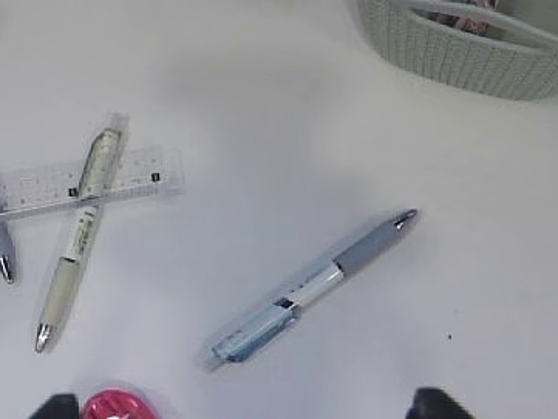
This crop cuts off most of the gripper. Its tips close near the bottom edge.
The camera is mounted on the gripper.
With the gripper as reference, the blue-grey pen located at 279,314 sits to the right.
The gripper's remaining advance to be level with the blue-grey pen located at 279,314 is 26.3 cm.
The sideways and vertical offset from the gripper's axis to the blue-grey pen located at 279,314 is 2.7 cm to the right and 12.9 cm down.
